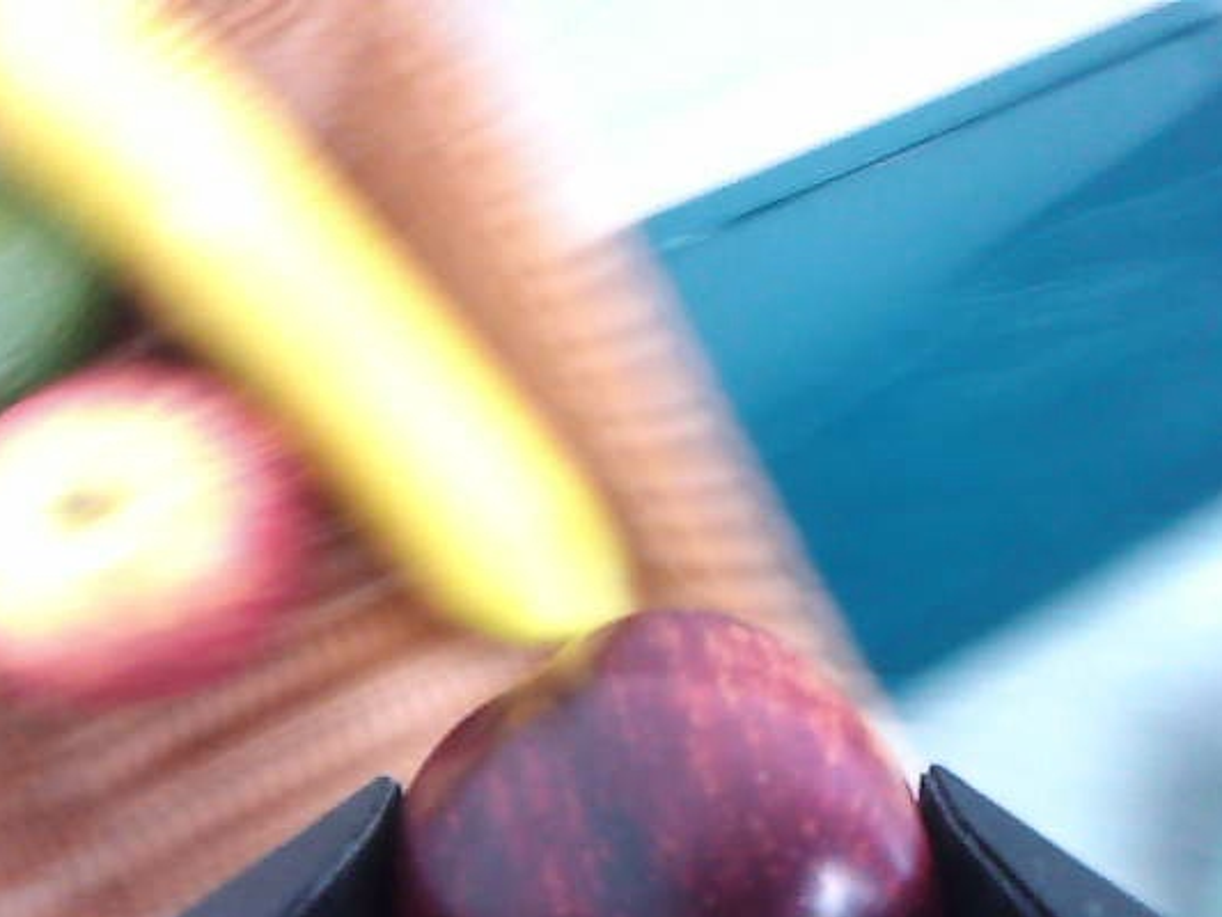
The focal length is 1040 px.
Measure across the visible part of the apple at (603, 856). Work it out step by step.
True span ≈ 5.5 cm
Edges: (397, 856), (929, 856)
Span in the image = 929 - 397 = 532 px
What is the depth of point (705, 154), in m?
0.33
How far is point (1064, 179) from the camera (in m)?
0.35
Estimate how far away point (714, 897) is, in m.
0.10
